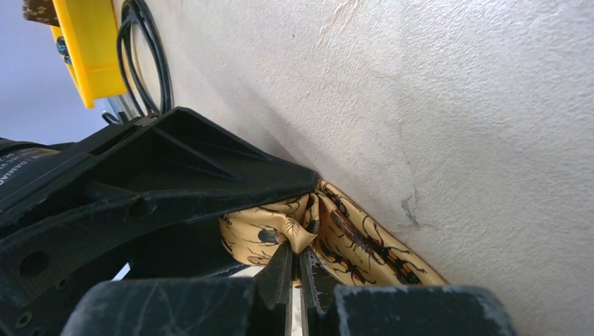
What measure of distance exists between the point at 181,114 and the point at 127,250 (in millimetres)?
73

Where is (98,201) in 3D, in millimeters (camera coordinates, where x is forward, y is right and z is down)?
(103, -69, 10)

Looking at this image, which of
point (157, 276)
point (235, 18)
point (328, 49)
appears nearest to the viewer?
point (328, 49)

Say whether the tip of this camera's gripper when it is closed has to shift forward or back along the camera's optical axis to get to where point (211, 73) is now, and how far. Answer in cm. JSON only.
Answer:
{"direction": "forward", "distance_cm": 7.8}

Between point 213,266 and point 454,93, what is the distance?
0.134m

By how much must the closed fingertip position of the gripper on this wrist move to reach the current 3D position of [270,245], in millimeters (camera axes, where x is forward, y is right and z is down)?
(1, -13, -1)

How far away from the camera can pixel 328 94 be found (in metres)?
0.137

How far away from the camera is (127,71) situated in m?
0.407

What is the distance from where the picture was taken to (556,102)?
75 millimetres

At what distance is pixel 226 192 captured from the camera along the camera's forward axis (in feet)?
0.428

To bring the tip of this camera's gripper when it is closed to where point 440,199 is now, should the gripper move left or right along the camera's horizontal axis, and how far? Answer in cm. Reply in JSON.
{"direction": "right", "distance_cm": 5.2}

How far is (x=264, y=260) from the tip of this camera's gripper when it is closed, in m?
0.019

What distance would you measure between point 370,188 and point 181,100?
22.9cm

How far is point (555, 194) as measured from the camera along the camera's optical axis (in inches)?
3.17

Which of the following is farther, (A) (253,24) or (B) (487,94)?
(A) (253,24)

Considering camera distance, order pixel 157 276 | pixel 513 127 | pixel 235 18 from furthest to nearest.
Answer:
pixel 235 18
pixel 157 276
pixel 513 127

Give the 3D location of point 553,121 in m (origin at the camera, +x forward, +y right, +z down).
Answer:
(0.076, 0.064, -0.013)

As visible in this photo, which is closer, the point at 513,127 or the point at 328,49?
the point at 513,127

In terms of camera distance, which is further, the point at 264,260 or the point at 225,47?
the point at 225,47

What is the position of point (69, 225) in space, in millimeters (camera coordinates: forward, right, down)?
(94, -73, 17)

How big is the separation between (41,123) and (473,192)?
86.7 cm

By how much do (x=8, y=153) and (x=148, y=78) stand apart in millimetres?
255

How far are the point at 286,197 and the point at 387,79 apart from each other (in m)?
0.069

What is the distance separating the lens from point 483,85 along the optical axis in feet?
0.283

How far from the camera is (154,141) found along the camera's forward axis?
141 mm

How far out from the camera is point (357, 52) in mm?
117

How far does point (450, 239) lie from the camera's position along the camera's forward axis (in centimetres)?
10.9
